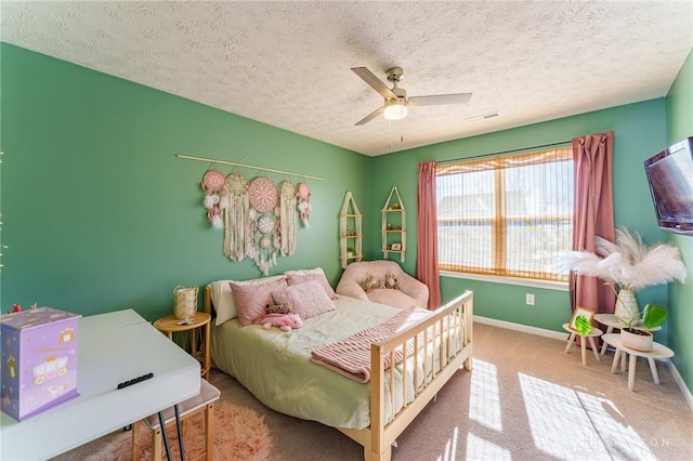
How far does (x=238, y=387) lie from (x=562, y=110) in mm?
4291

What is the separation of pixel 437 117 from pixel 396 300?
2325mm

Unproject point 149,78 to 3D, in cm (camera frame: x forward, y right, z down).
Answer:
(221, -163, -126)

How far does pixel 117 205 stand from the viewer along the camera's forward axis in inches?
86.0

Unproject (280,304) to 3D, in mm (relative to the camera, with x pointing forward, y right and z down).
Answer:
(2562, -633, 716)

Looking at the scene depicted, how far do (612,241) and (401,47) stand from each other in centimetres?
296

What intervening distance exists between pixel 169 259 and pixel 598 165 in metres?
4.43

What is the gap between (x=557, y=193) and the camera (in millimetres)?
3141

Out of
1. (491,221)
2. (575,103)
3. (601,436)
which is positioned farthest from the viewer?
(491,221)

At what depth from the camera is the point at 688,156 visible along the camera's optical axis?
1.49m

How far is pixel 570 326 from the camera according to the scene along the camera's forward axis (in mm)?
2715

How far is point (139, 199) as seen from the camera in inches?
90.4

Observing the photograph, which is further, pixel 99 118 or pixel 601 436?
pixel 99 118

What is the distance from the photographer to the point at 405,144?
4.10 meters

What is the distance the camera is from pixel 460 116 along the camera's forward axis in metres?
3.02

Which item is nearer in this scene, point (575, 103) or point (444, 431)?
point (444, 431)

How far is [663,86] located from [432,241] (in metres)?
2.67

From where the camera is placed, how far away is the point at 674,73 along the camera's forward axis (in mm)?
2166

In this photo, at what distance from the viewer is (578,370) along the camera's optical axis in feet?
8.17

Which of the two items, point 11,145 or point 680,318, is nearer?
point 11,145

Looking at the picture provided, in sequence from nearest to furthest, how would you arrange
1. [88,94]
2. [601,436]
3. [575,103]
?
[601,436], [88,94], [575,103]

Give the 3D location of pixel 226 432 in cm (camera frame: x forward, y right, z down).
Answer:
(179, -81, 136)

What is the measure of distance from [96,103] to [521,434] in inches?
154
